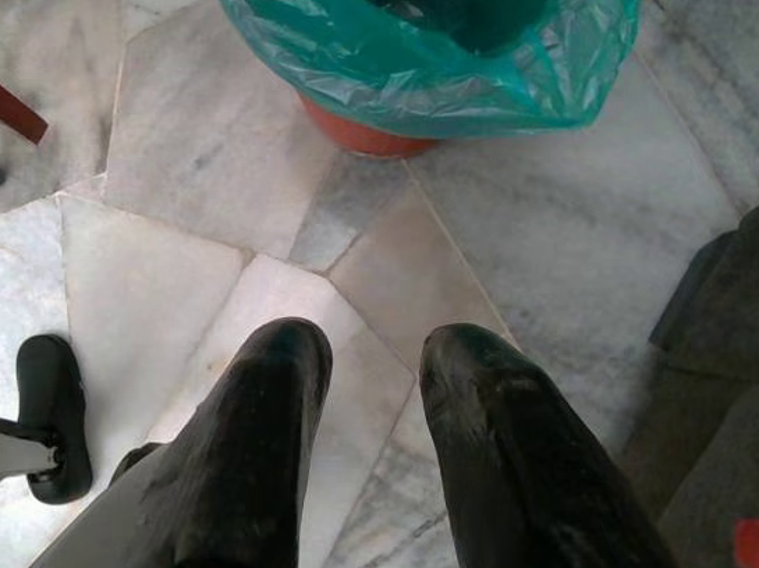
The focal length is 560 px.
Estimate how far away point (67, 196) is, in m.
0.638
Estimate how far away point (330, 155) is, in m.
0.634
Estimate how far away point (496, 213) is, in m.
0.631
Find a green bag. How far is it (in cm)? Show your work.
Location: (407, 56)
Edges: (261, 58), (624, 58)
Size in the image = 624 − 261 = 363 px
Real size ≈ 22.5 cm
Depth = focal length × real size ÷ size in the image = 560 × 22.5 ÷ 363 = 34.7 cm
